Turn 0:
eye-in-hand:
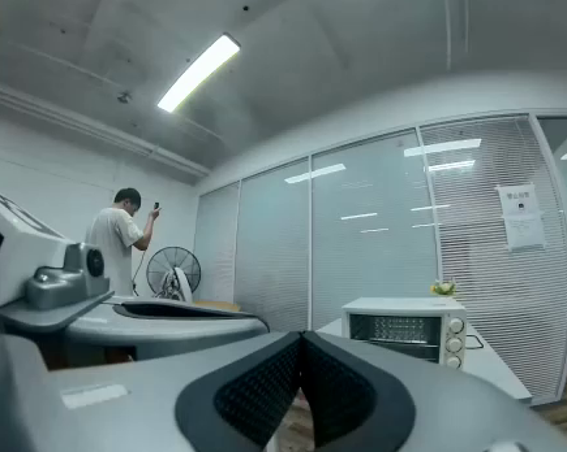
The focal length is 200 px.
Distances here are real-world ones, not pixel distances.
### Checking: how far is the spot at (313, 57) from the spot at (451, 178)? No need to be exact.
Roughly 2.2 m

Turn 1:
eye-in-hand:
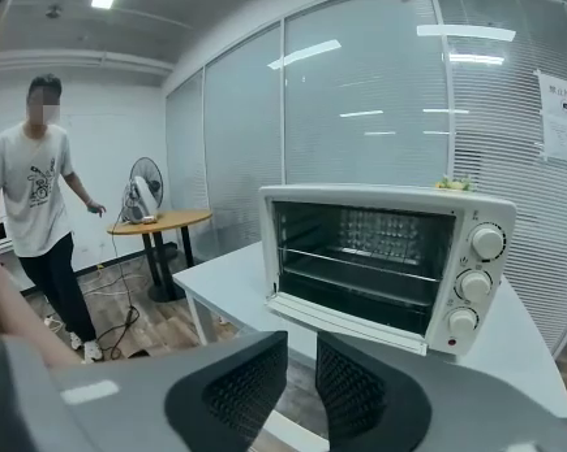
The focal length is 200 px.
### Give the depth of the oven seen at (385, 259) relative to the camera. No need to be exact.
Roughly 0.5 m

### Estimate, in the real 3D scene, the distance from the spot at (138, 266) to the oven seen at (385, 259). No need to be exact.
Roughly 3.0 m

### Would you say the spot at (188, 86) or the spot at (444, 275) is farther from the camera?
The spot at (188, 86)

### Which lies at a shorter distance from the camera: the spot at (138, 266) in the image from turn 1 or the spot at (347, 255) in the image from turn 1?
The spot at (347, 255) in the image from turn 1

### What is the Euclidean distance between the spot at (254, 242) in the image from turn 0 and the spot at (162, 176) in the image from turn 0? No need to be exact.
Roughly 2.1 m

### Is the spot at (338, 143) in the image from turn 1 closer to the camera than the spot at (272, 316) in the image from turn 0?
Yes

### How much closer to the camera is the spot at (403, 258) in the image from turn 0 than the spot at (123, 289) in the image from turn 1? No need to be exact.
0.5 m

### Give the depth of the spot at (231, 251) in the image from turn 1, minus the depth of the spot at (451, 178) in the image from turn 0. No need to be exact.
0.9 m

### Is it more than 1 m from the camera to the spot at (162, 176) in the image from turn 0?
Yes

